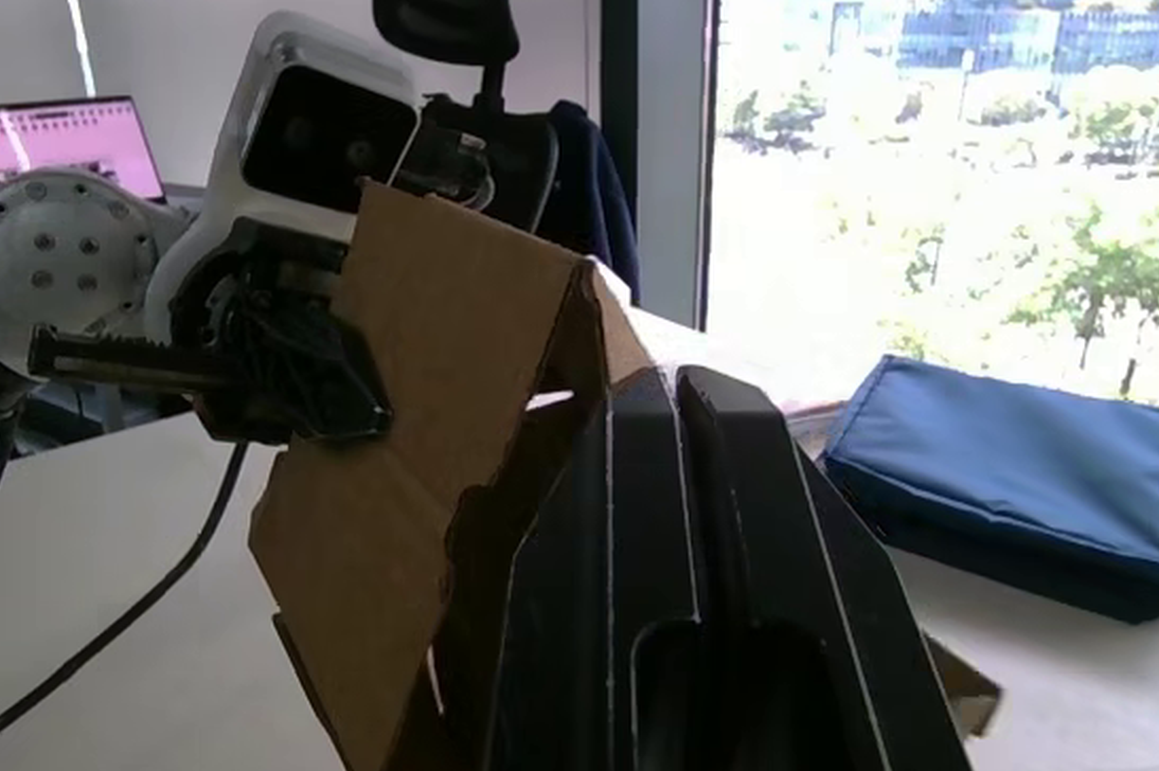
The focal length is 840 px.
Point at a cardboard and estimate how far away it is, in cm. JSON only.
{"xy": [475, 314], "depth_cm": 14.7}
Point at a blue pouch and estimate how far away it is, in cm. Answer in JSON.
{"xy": [1056, 494], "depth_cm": 45.8}
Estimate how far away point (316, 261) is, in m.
0.227
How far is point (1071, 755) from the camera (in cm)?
35.0
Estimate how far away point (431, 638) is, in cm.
13.3
